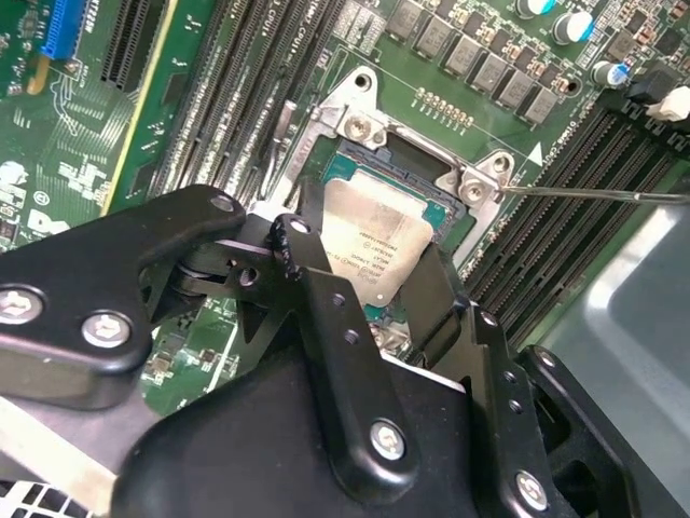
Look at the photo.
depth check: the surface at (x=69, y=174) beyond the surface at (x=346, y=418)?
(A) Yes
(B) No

(A)

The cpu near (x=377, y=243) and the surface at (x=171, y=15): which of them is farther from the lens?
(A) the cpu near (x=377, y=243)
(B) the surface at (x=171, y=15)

(A)

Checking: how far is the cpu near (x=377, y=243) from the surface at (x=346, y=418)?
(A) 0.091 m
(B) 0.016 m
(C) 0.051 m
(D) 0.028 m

(A)

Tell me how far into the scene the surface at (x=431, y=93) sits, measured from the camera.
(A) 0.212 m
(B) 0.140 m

(B)

